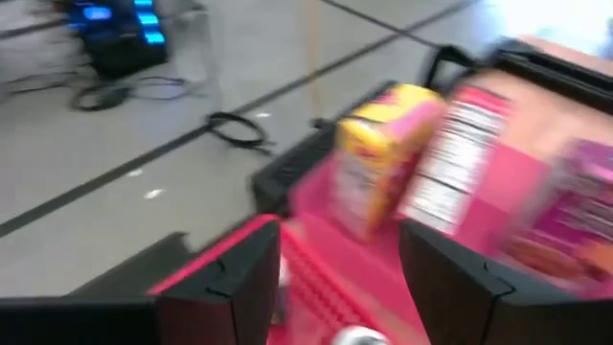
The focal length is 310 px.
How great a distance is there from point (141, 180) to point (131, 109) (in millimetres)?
574

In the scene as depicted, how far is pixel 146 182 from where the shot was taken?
1.399 meters

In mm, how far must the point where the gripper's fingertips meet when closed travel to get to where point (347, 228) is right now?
187

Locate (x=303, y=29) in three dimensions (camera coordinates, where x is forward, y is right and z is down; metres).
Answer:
(2.468, -0.048, -1.169)

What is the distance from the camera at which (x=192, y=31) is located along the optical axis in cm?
239.9

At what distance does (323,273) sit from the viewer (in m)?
0.218

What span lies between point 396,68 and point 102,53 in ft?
6.047

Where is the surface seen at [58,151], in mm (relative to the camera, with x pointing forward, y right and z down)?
(1519, -1239, -117)

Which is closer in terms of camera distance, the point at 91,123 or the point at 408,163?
the point at 408,163

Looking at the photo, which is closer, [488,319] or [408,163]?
[488,319]

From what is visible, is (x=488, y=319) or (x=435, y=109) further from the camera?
(x=435, y=109)

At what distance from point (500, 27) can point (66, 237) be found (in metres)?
3.294

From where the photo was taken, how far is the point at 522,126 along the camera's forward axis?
41.7 centimetres

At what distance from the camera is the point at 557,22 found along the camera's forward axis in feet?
8.833

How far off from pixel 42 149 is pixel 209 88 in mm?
901

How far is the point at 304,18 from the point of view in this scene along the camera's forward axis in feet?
8.553

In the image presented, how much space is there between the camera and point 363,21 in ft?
8.565

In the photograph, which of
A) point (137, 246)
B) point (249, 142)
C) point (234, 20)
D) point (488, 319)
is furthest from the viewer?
point (234, 20)

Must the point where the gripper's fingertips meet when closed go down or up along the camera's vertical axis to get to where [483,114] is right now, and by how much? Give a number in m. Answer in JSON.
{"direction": "up", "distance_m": 0.065}

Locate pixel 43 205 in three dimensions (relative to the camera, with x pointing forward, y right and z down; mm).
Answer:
(1305, -1130, 127)

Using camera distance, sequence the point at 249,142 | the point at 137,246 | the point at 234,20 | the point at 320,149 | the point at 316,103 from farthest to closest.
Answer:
the point at 234,20, the point at 316,103, the point at 249,142, the point at 137,246, the point at 320,149

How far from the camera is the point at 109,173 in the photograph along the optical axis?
56.30 inches

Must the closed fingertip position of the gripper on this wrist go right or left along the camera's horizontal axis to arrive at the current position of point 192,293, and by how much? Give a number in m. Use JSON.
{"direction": "left", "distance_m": 0.032}

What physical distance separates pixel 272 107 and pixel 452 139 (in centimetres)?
162.0

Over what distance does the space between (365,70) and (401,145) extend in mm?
2003

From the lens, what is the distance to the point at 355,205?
0.850 feet

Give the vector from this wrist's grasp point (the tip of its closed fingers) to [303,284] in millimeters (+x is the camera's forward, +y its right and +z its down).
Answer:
(126, -15, 64)
